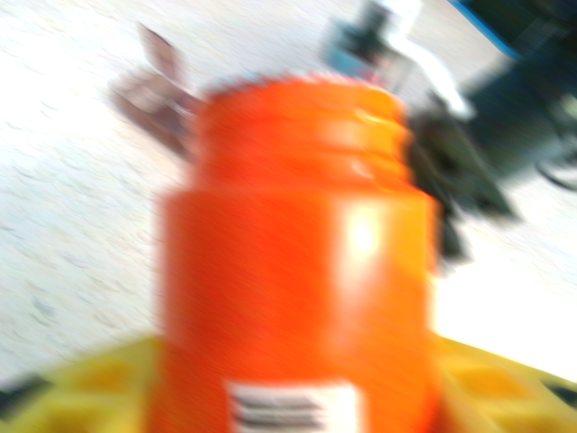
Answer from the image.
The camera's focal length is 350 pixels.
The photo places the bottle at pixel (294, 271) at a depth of 5 centimeters.
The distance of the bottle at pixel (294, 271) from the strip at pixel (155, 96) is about 27 centimeters.
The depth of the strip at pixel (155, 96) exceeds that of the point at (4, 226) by 8 centimeters.
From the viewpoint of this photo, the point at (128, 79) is 27 centimeters away.
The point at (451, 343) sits 7 centimeters from the camera.
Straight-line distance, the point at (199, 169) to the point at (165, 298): 2 centimeters.
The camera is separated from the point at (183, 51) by 31 centimeters.
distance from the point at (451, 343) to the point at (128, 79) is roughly 29 centimeters
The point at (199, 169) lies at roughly 6 centimeters from the camera.
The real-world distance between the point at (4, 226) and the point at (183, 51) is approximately 21 centimeters.
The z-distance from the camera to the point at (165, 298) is 6 centimeters.
